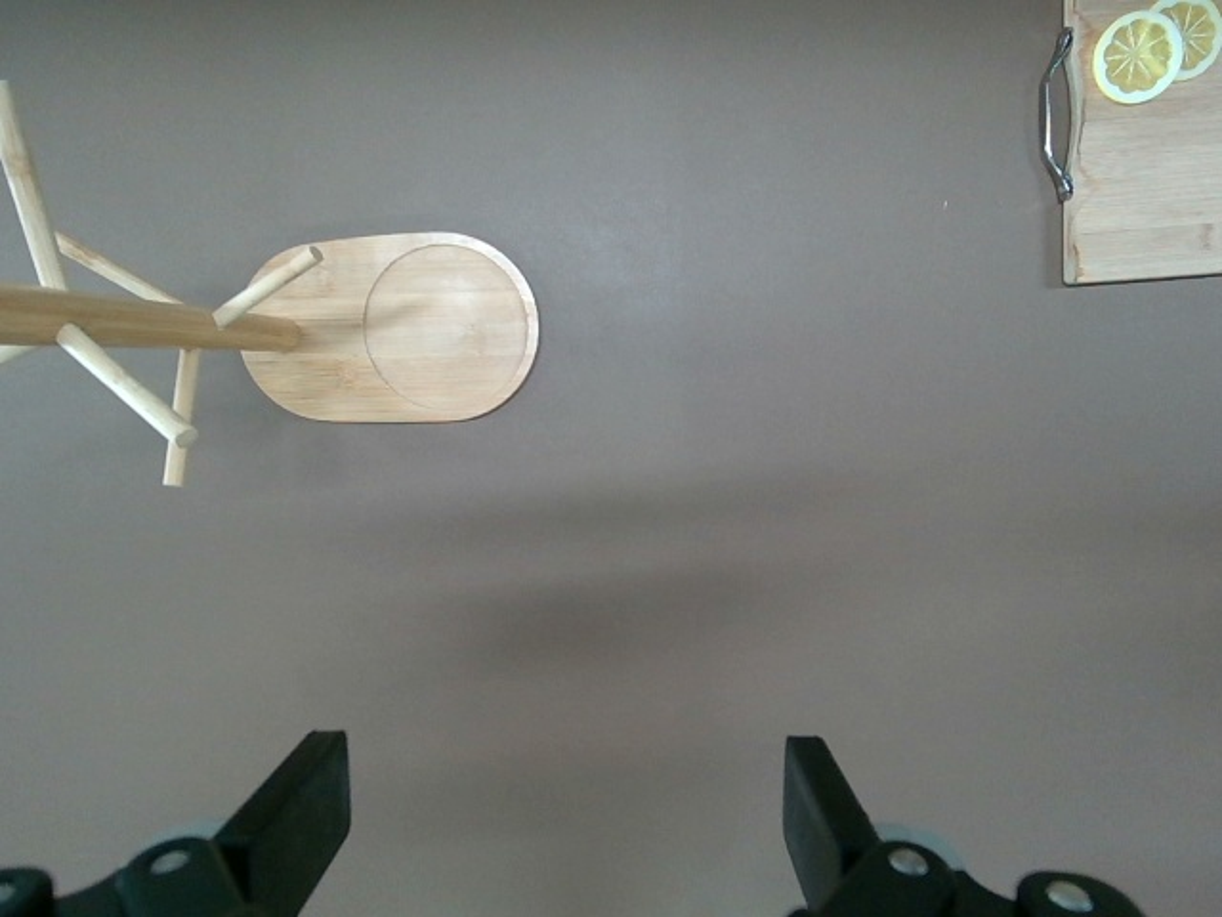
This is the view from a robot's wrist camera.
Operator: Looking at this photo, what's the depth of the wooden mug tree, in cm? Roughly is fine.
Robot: It's roughly 54 centimetres from the lens.
